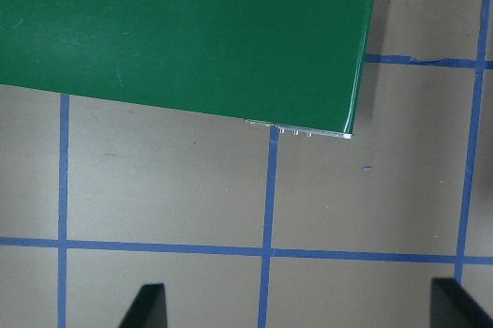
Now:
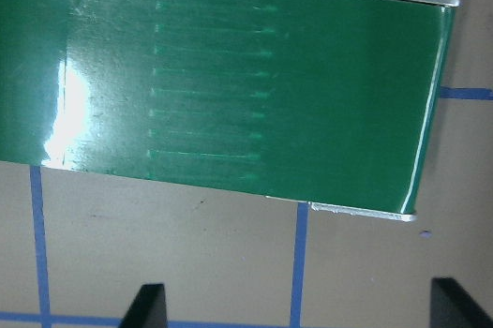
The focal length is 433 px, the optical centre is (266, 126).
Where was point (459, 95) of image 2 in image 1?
[388, 60]
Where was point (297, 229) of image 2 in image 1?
[269, 165]
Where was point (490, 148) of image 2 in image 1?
[412, 101]
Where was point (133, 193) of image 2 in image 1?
[141, 135]
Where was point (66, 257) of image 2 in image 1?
[83, 189]
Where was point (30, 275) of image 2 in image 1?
[53, 204]
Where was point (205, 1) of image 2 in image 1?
out of view
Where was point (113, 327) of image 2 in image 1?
[119, 251]
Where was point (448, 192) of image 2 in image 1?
[383, 135]
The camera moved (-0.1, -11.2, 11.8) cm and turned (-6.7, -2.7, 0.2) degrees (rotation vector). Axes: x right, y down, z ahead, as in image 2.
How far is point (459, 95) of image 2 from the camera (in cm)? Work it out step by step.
Same point in image 1: (388, 60)
Lens distortion: small
Corrected for the turn = (388, 60) rotated by (6.7, 2.7, -0.2) degrees = (413, 5)
Disparity in y = 5 - 95 = -90 px
Pixels from centre = 5 - 126 = -121 px
Depth = (focal length * move down - pixels from centre * move ahead) / disparity = (433 * (-11.2) - (-121) * 11.8) / (-90) = (-4849.6 - (-1427.8)) / (-90) = -3421.8 / (-90) = 38.0 cm
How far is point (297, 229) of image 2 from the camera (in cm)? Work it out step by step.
Same point in image 1: (269, 165)
Lens distortion: small
Corrected for the turn = (269, 165) rotated by (6.7, 2.7, -0.2) degrees = (289, 114)
Disparity in y = 114 - 229 = -115 px
Pixels from centre = 114 - 126 = -12 px
Depth = (focal length * move down - pixels from centre * move ahead) / disparity = (433 * (-11.2) - (-12) * 11.8) / (-115) = (-4849.6 - (-141.6)) / (-115) = -4708 / (-115) = 40.9 cm
